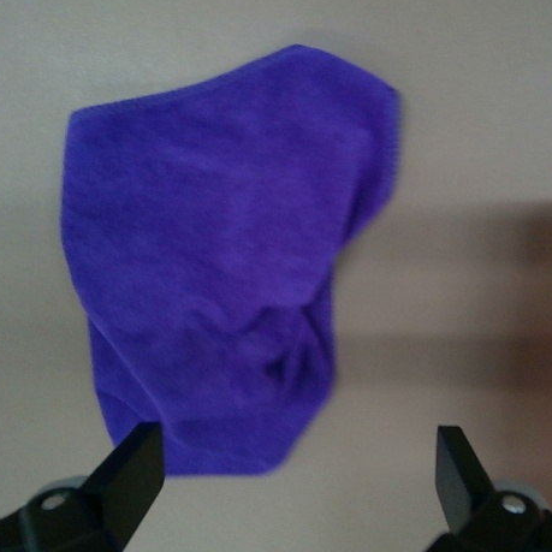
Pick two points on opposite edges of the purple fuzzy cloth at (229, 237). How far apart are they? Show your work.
Real size ≈ 26.2 cm
Opposite edges: (229, 72), (229, 473)
Size in the image = 473 - 72 = 401 px
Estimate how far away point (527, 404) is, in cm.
31.2
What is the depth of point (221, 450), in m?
0.315
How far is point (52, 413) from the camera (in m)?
0.321
